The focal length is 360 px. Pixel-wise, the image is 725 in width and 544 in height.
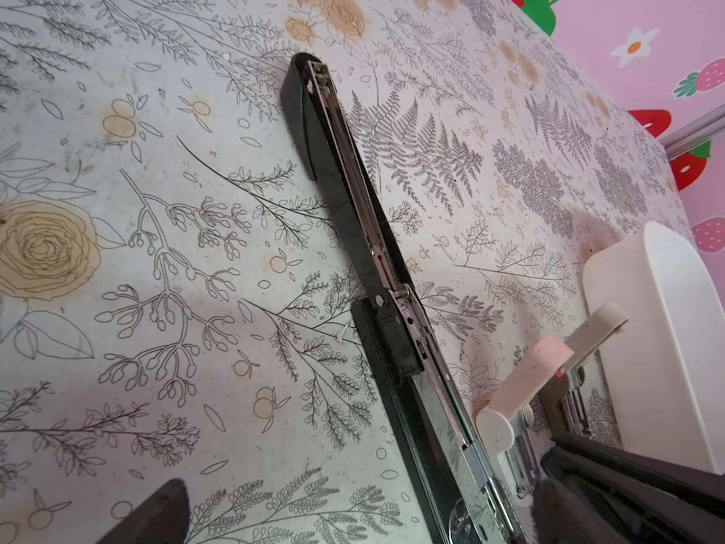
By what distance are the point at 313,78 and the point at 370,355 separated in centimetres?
15.2

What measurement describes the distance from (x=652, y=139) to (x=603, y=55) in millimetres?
204

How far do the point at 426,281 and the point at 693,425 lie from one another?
23.5 cm

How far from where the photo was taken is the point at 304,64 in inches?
8.42

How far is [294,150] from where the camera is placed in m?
0.224

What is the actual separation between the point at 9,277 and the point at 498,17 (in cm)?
54.2

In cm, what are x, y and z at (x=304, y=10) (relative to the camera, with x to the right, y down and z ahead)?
(-4.2, -17.7, 27.2)

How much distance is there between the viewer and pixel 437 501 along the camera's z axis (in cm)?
18.4

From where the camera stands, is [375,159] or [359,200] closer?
[359,200]

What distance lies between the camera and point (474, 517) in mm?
176

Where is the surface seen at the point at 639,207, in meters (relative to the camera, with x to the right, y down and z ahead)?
(0.417, -0.089, 0.538)

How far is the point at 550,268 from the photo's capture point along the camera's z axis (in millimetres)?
344

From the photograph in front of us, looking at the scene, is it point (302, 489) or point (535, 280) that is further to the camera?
point (535, 280)

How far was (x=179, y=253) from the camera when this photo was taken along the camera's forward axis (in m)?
0.168

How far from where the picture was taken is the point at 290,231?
203mm

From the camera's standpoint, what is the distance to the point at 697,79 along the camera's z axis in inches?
25.61

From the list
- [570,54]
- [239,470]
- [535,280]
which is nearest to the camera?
[239,470]

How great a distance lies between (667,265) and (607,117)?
301 mm

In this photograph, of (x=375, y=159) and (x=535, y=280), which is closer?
(x=375, y=159)

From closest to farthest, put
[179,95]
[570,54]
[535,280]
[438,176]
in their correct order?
1. [179,95]
2. [438,176]
3. [535,280]
4. [570,54]

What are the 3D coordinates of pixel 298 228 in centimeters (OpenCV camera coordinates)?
(-3.7, -2.2, 20.6)

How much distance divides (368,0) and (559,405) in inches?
13.83

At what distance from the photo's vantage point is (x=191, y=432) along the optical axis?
146mm
